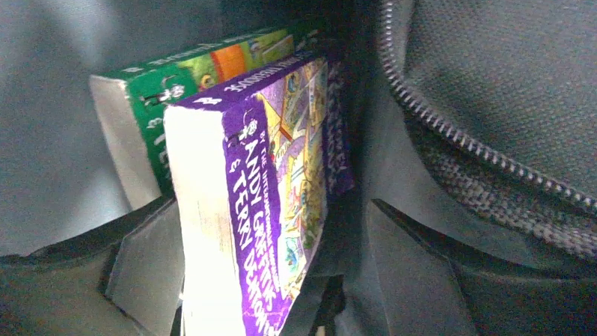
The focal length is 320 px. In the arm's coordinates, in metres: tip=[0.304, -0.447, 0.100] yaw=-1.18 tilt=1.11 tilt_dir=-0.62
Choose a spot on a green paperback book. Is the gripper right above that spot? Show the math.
Green paperback book: pixel (135, 90)
Spot straight below the gripper: (279, 198)
Error right in the image ≈ -0.036 m
Error up in the image ≈ 0.051 m
Image right, in the arm's axes = (cos(yaw), sin(yaw)) = (cos(-1.18), sin(-1.18)) = (0.381, -0.925)
Image up, in the arm's axes = (-sin(yaw), cos(yaw)) = (0.925, 0.381)
Move = error right × image right + error up × image up = -0.036 × (0.381, -0.925) + 0.051 × (0.925, 0.381) = (0.033, 0.053) m
Goal = tip + move = (0.304, -0.447) + (0.033, 0.053) = (0.337, -0.394) m
Distance to move = √(0.033² + 0.053²) = 0.062 m
Lined up (within 0.02 m)? 0.062 ≥ 0.02, so no
